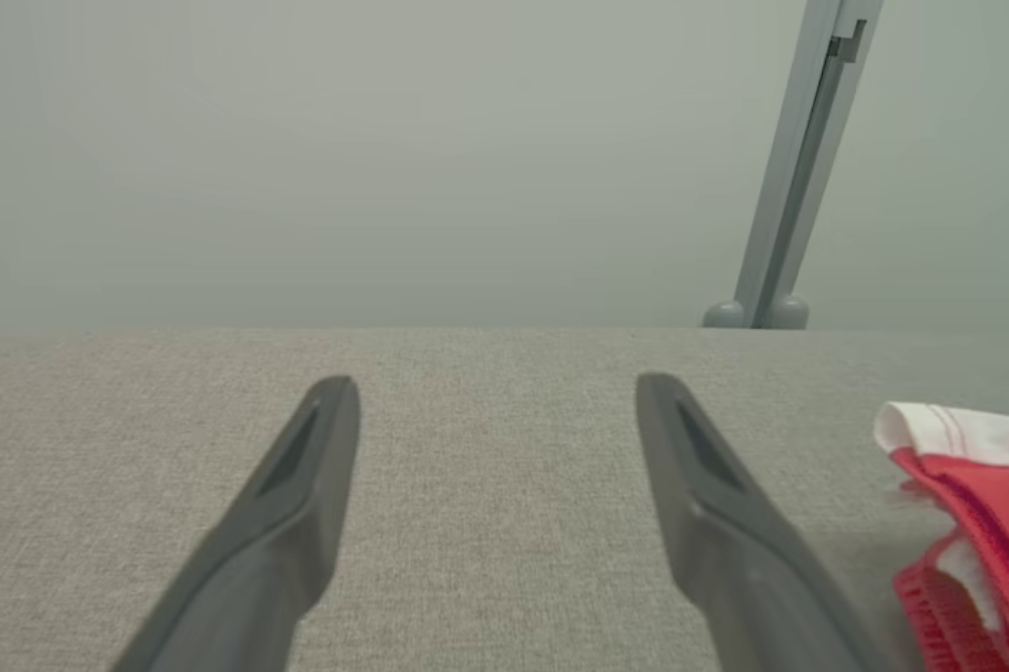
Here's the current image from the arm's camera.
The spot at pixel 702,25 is 0.143 m above the work surface.
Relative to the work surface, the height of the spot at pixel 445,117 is 0.064 m.
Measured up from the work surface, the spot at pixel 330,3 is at 0.150 m.
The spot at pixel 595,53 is 0.118 m above the work surface.
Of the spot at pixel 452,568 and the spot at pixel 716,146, the spot at pixel 716,146 is higher.
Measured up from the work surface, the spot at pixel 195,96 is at 0.079 m.
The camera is 0.168 m above the work surface.
